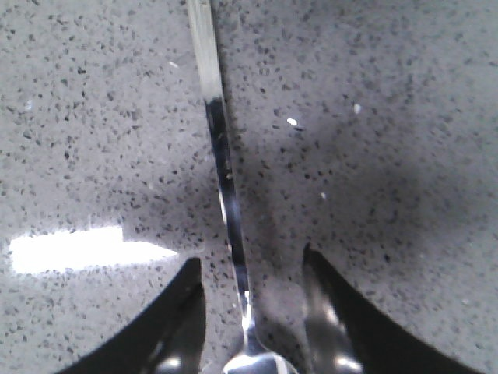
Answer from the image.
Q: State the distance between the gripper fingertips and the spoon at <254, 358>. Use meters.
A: 0.063 metres
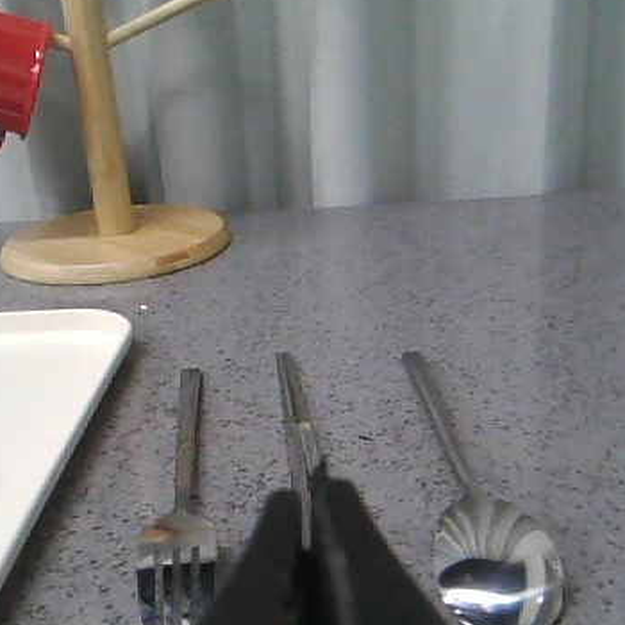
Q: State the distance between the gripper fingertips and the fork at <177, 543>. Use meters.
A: 0.151 metres
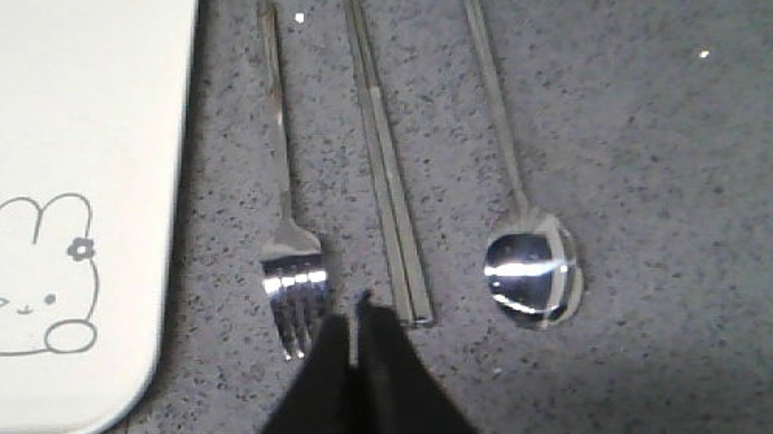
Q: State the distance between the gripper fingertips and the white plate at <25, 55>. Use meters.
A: 0.317 metres
